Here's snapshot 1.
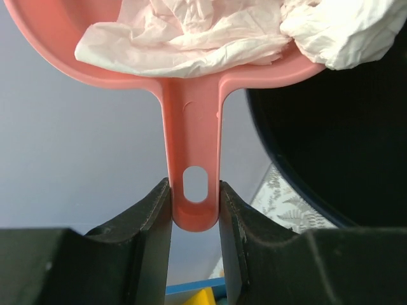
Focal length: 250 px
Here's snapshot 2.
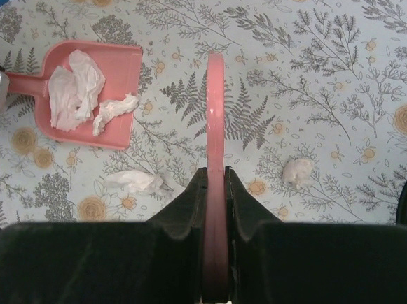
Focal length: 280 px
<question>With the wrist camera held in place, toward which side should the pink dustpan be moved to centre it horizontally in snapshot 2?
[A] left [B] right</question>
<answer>B</answer>
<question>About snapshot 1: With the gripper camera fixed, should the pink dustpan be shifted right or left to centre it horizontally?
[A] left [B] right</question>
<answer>B</answer>
